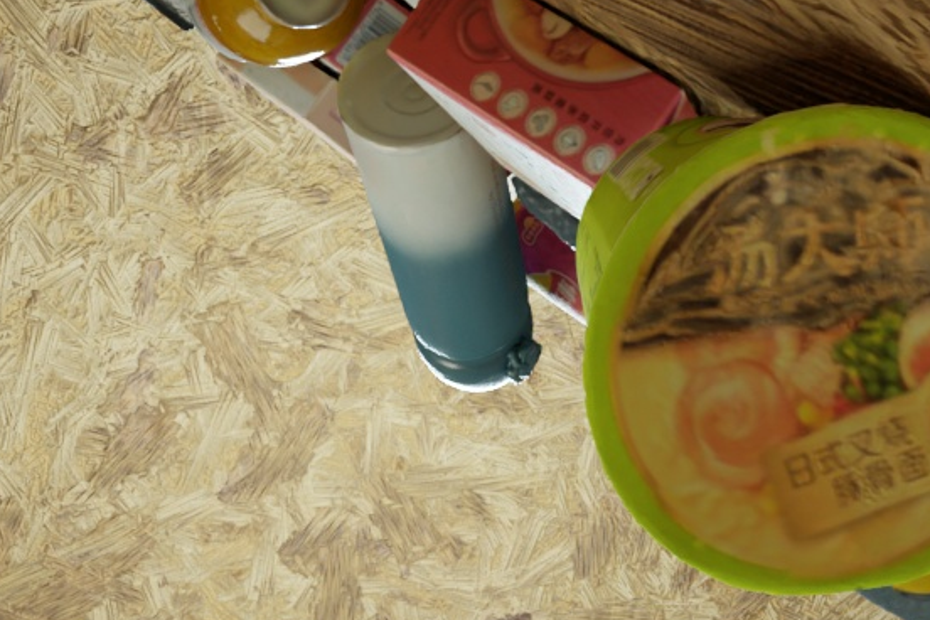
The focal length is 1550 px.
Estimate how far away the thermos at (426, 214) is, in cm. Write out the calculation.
Edges: (383, 37), (501, 388)
Physical size parallel to the image plane ≈ 17.0 cm
Apparent size = √((501 − 383)² + (388 − 37)²) = 370 px
Distance = focal length × physical size / apparent size = 1550 × 17.0 / 370 = 71.2 cm
